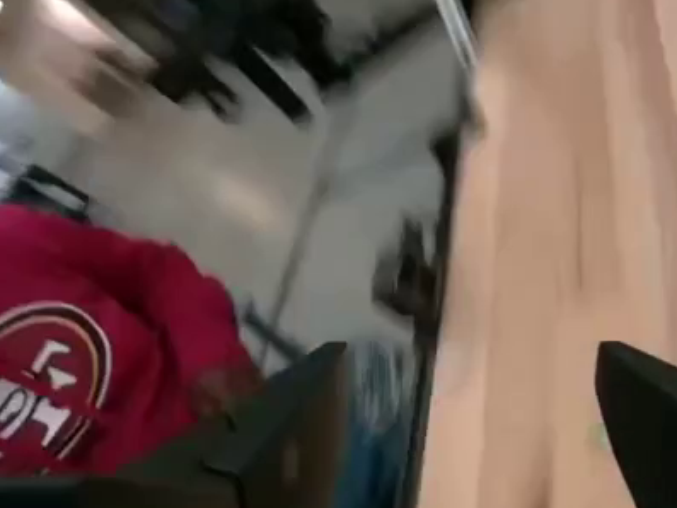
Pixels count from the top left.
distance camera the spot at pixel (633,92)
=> roughly 0.344 m
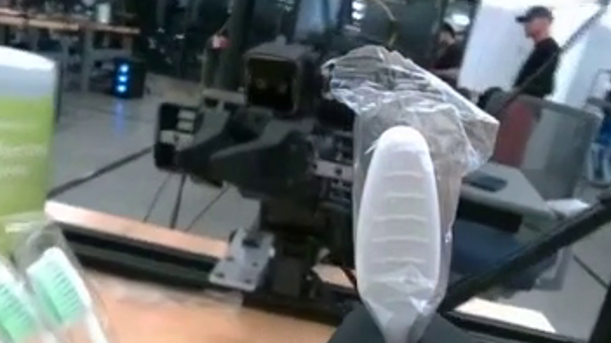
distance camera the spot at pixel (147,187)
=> roughly 3.657 m
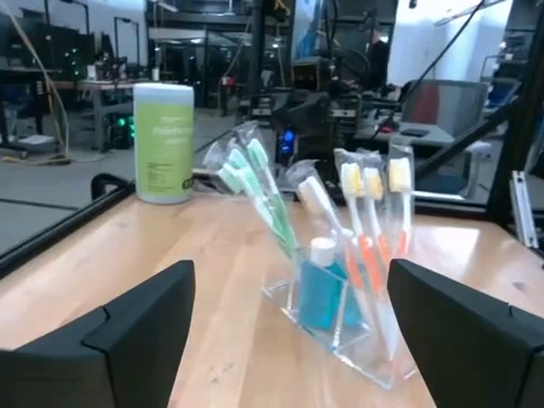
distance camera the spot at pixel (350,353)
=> roughly 0.355 m
